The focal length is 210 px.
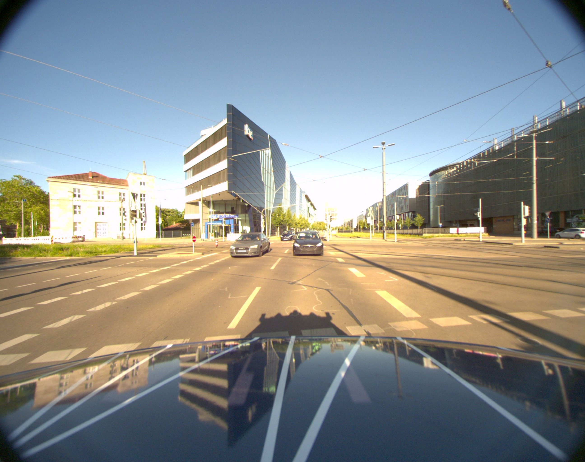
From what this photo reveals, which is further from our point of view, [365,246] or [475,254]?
[365,246]

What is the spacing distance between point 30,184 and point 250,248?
8628 centimetres

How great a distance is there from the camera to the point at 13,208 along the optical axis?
166 feet

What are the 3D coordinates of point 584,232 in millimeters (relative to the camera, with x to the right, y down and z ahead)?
(35642, -100, 25154)

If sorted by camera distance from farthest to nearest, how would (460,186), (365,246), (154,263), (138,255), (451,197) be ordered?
(451,197), (460,186), (365,246), (138,255), (154,263)

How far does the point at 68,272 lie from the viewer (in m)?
9.54

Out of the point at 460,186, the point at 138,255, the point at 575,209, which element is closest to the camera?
the point at 138,255

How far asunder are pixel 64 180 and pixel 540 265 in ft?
218

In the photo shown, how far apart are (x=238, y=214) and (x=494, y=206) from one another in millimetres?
66161

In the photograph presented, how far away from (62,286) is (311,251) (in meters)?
10.4

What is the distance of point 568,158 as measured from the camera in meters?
42.8

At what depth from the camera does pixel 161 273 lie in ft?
28.2

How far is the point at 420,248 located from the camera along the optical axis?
52.1 feet

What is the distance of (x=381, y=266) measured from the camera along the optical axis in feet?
29.1

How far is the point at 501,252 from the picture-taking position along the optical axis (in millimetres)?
12762

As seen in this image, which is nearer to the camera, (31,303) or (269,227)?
(31,303)

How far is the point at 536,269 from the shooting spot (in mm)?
7646

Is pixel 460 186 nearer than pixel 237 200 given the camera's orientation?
No

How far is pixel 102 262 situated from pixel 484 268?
19234 mm

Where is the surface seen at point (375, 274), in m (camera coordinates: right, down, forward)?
(2.92, 1.47, 7.35)

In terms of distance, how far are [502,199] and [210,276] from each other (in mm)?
72175

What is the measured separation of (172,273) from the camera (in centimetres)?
843

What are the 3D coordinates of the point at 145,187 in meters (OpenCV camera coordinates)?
(-35.93, -11.10, 49.68)
